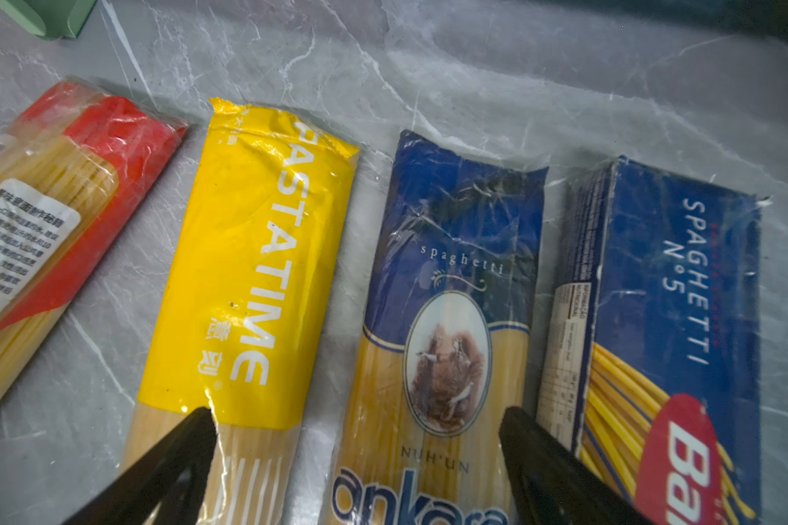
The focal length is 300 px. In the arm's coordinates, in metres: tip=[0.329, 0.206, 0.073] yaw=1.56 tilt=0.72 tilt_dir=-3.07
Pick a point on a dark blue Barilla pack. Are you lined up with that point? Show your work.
Dark blue Barilla pack: at (650, 396)
Spot straight below the gripper: (364, 400)
Error right in the image ≈ 0.108 m
Error up in the image ≈ 0.004 m
Image right, in the arm's axes = (cos(yaw), sin(yaw)) = (cos(1.56), sin(1.56)) = (0.011, 1.000)
Image up, in the arm's axes = (-sin(yaw), cos(yaw)) = (-1.000, 0.011)
Move = error right × image right + error up × image up = 0.108 × (0.011, 1.000) + 0.004 × (-1.000, 0.011) = (-0.003, 0.108) m
Target = tip + move = (0.329, 0.206) + (-0.003, 0.108) = (0.326, 0.314) m
Length of the move = √((-0.003)² + 0.108²) = 0.108 m
Lined up (within 0.02 m)? 0.108 ≥ 0.02, so no
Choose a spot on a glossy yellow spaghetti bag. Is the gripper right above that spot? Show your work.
Glossy yellow spaghetti bag: at (236, 340)
Spot straight below the gripper: (364, 400)
Error right in the image ≈ -0.056 m
Error up in the image ≈ 0.023 m
Image right, in the arm's axes = (cos(yaw), sin(yaw)) = (cos(1.56), sin(1.56)) = (0.011, 1.000)
Image up, in the arm's axes = (-sin(yaw), cos(yaw)) = (-1.000, 0.011)
Move = error right × image right + error up × image up = -0.056 × (0.011, 1.000) + 0.023 × (-1.000, 0.011) = (-0.024, -0.056) m
Target = tip + move = (0.329, 0.206) + (-0.024, -0.056) = (0.305, 0.150) m
Length of the move = √((-0.024)² + (-0.056)²) = 0.061 m
Lined up (within 0.02 m)? 0.061 ≥ 0.02, so no
